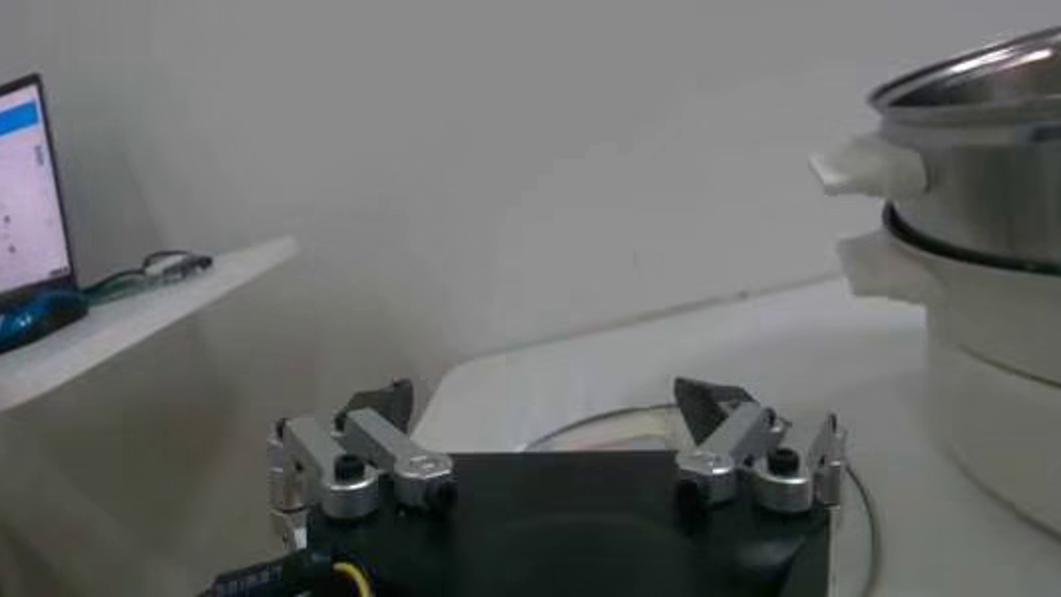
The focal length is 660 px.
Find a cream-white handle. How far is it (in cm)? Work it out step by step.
Pixel: (874, 168)
Edges: (811, 167), (924, 167)
Size in the image = 924 - 811 = 113 px
Real size: about 6.1 cm
Depth = focal length * real size / size in the image = 660 * 6.1 / 113 = 35.6 cm
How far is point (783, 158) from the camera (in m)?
0.693
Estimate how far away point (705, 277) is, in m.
0.741
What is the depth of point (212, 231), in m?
0.839
